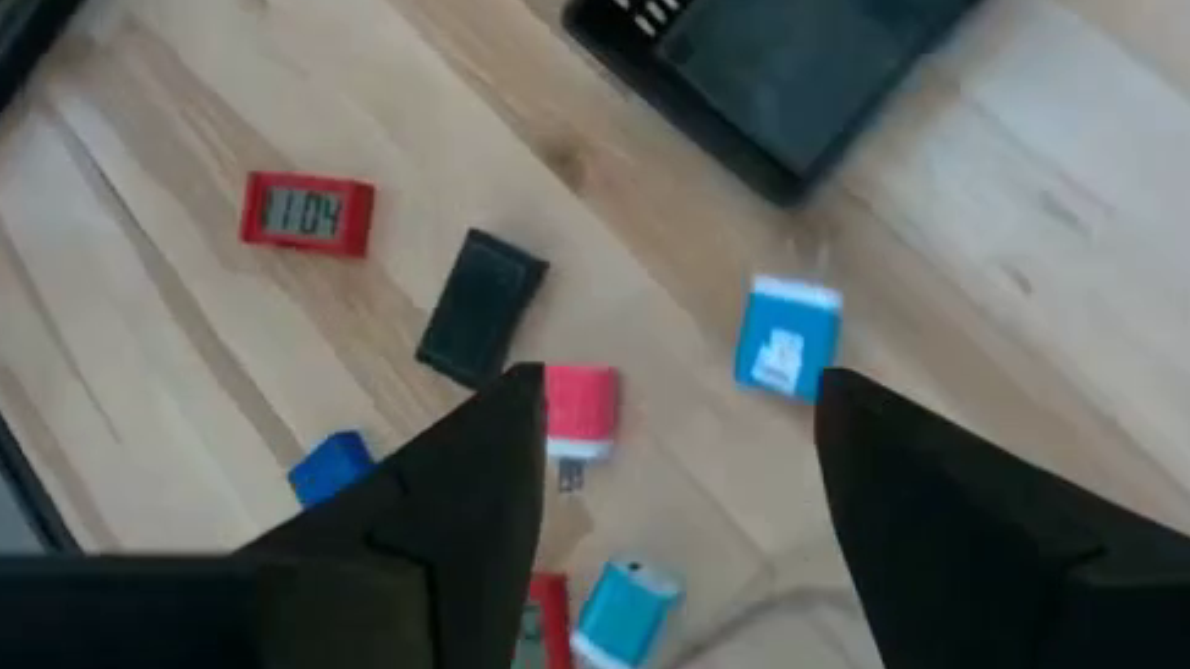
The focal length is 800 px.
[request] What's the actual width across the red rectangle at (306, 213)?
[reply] 34 mm.
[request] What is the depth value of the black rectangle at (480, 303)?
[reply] 332 mm.
